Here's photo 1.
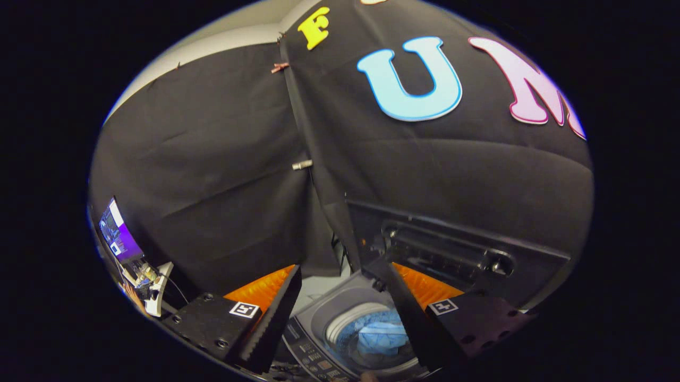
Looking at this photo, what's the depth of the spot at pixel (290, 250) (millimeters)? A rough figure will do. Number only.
983
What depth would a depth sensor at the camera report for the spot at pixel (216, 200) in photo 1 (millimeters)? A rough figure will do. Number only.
680
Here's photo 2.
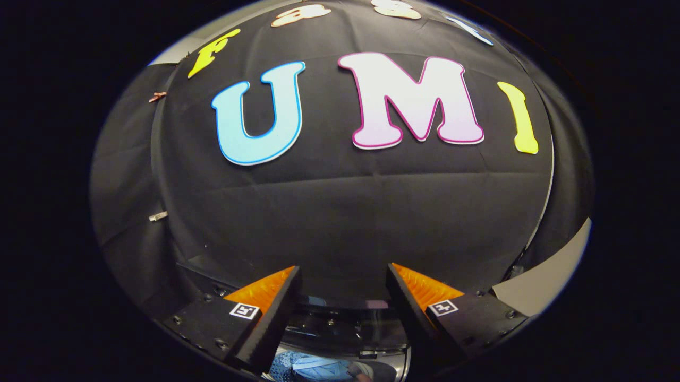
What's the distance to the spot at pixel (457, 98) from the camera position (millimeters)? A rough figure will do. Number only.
298
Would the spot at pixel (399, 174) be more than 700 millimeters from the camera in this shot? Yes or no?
no
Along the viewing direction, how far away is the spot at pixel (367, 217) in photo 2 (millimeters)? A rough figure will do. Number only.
420
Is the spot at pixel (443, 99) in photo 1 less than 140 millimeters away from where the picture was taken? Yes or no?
no
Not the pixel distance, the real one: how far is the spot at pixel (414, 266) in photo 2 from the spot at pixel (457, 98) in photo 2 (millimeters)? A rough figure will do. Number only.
541
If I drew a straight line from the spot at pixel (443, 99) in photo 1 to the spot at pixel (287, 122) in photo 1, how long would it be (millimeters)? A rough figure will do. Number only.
762
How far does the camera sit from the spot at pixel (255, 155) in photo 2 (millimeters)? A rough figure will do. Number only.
402
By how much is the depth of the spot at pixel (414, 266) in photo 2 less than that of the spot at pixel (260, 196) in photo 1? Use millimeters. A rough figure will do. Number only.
374
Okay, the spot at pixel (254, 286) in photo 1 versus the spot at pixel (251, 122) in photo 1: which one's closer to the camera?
spot at pixel (254, 286) in photo 1
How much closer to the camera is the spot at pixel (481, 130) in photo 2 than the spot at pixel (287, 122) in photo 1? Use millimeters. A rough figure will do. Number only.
500
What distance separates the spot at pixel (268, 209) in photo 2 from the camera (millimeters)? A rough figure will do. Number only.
445
